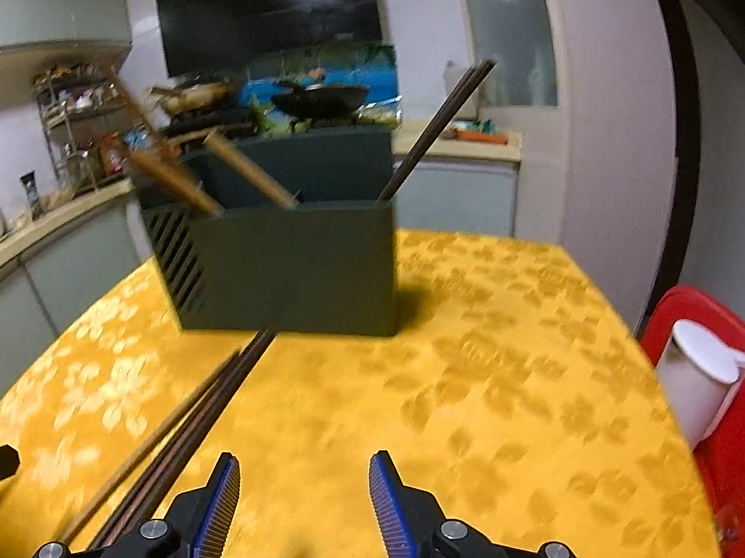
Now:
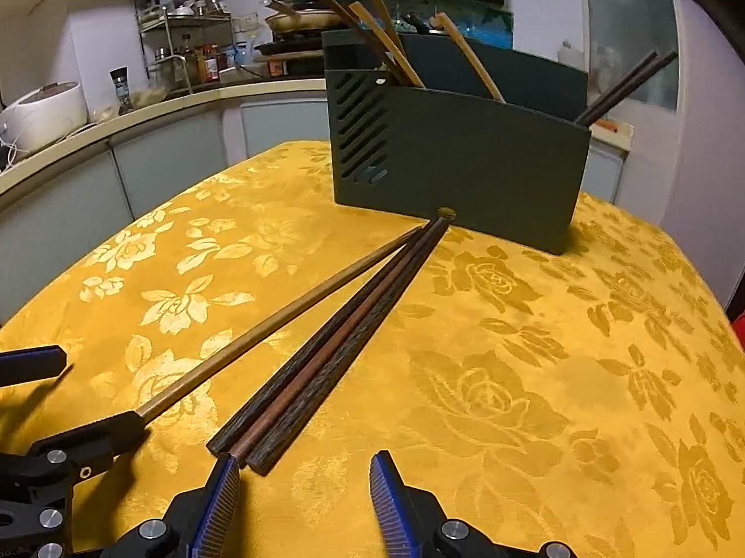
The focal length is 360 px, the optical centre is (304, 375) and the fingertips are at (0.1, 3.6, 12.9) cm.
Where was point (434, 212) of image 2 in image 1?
[262, 324]
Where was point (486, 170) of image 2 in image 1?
[293, 277]
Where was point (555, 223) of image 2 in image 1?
[375, 309]
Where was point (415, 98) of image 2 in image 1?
[212, 226]
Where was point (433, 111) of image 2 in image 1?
[231, 234]
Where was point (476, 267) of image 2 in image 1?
[284, 387]
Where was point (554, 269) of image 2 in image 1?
[378, 359]
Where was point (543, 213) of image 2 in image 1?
[359, 303]
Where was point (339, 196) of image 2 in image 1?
[183, 323]
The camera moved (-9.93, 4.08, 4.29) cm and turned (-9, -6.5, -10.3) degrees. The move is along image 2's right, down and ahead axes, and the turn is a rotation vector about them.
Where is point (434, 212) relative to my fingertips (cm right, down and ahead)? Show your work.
In image 1: (262, 324)
Lens distortion: too large to triangulate
Depth ≈ 26.5 cm
Right of the camera ≈ 10.9 cm
Down from the camera ≈ -13.6 cm
Offset = (right, down, depth) - fingertips = (10.9, -13.6, 26.5) - (0.1, 3.6, 12.9) = (10.8, -17.2, 13.6) cm
Between the fingers? no
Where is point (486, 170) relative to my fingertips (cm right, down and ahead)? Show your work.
In image 1: (293, 277)
Lens distortion: too large to triangulate
Depth ≈ 21.4 cm
Right of the camera ≈ 13.8 cm
Down from the camera ≈ -15.6 cm
Offset = (right, down, depth) - fingertips = (13.8, -15.6, 21.4) - (0.1, 3.6, 12.9) = (13.7, -19.2, 8.5) cm
Between the fingers? no
